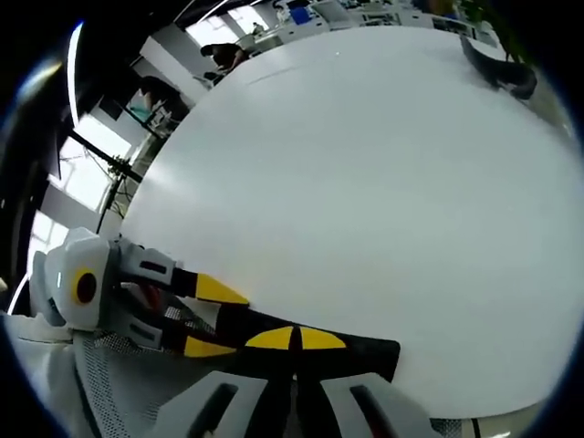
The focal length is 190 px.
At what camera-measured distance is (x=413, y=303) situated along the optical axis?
10.8cm

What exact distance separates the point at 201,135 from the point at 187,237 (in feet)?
1.06

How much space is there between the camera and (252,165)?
0.799 ft

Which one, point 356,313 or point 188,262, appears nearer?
point 356,313

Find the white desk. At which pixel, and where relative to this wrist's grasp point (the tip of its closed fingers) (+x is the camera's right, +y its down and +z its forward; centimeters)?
(365,182), offset (5.3, -10.2, 3.1)

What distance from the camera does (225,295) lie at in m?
0.16

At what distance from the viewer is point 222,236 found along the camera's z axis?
216mm

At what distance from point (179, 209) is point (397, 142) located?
13.66 inches

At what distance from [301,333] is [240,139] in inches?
12.23

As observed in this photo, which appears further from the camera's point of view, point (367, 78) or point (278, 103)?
point (278, 103)

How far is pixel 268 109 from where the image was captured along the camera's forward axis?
0.980ft

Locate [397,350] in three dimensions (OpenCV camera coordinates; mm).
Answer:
(65, 72, 91)

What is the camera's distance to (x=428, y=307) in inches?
4.00

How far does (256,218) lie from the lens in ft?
0.66

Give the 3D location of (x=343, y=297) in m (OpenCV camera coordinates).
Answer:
(0.037, 0.046, 0.133)

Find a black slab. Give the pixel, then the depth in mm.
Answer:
(370,356), 98 mm

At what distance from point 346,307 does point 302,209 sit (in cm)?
9.6

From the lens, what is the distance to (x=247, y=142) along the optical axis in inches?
10.85

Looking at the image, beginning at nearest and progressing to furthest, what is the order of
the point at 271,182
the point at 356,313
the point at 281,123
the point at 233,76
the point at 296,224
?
1. the point at 356,313
2. the point at 296,224
3. the point at 271,182
4. the point at 281,123
5. the point at 233,76
